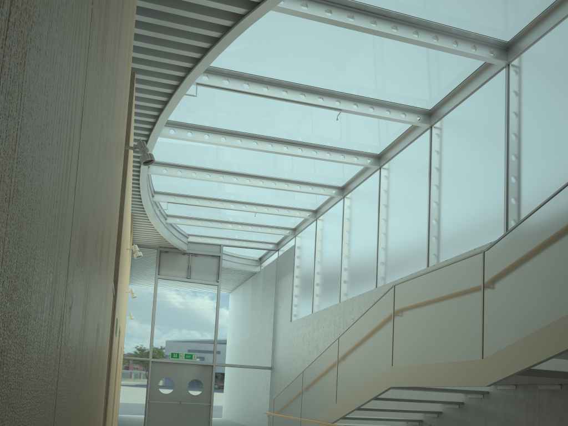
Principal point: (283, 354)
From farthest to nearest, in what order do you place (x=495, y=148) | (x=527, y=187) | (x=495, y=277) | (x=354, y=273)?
1. (x=354, y=273)
2. (x=495, y=148)
3. (x=527, y=187)
4. (x=495, y=277)

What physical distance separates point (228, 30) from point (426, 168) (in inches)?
163

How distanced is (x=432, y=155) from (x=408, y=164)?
755 mm

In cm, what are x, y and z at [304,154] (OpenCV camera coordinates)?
(40, -387, 913)

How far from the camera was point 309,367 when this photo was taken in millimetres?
8258

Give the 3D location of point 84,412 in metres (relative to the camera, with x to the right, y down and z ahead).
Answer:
(-0.70, 0.21, 1.66)

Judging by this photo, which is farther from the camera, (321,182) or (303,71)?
(321,182)

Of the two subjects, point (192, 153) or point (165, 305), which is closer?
point (192, 153)

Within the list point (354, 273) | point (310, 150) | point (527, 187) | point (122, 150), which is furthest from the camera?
point (354, 273)

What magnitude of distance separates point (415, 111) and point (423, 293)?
4.44 m

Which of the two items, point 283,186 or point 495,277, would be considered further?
point 283,186

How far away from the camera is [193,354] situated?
14.9 meters

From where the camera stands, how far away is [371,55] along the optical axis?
6.54 m

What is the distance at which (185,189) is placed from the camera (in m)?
11.4

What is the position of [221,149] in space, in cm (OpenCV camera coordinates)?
(-124, -404, 930)

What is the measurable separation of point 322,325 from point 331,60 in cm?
624

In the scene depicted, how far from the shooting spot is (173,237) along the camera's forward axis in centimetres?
1401

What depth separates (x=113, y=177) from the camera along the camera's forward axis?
88.0 inches

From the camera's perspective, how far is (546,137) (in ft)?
18.7

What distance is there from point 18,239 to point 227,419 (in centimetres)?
1487

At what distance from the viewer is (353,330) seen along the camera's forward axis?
673cm

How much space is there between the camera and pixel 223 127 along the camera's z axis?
332 inches

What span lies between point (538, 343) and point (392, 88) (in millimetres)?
5456
